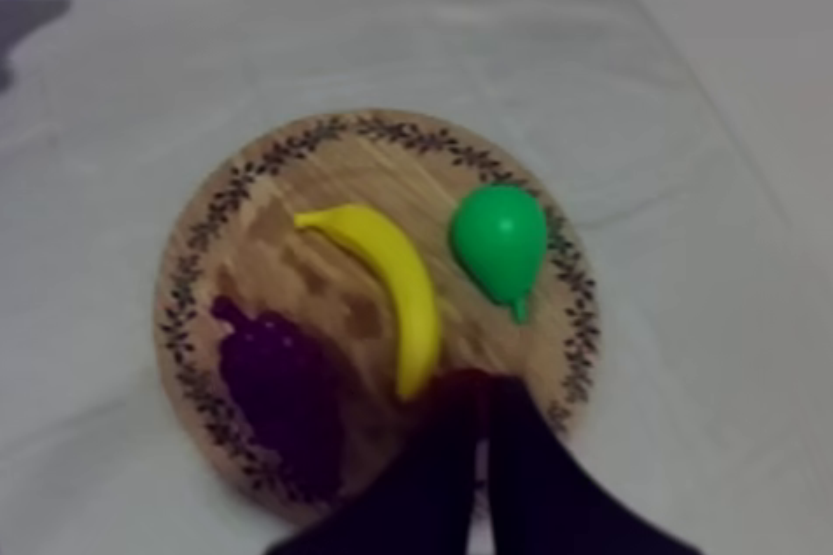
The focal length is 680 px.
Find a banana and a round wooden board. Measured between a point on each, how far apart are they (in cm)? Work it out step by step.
Banana: pixel (352, 223), depth ≈ 44.2 cm
Round wooden board: pixel (398, 161), depth ≈ 49.1 cm
Gap in the image plane ≈ 5.4 cm
Depth gap = 49.1 − 44.2 = 4.9 cm
Total distance = √(gap in the image plane² + depth gap²) = √(5.4² + 4.9²) = 7.3 cm
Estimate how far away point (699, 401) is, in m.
0.49
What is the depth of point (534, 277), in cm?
45.9
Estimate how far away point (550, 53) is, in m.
0.56
